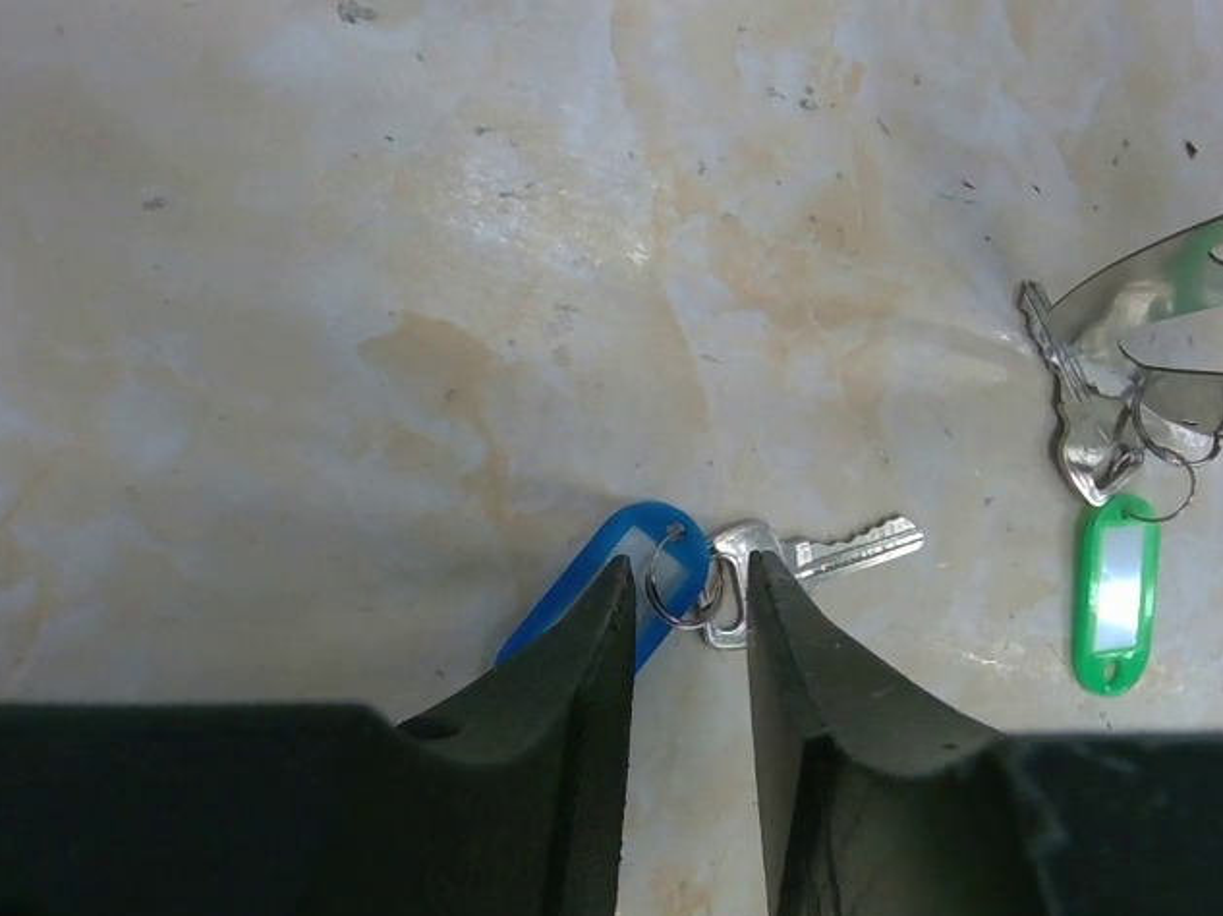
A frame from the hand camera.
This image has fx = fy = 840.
Q: To end up at the green-tagged key at column 1117, row 578, should the blue-tagged key at column 650, row 532 be nudged left or right?
A: Right.
Q: To reach the silver key at column 816, row 559, does the green-tagged key at column 1117, row 578 need to go left or right, judging by the image?
A: Left.
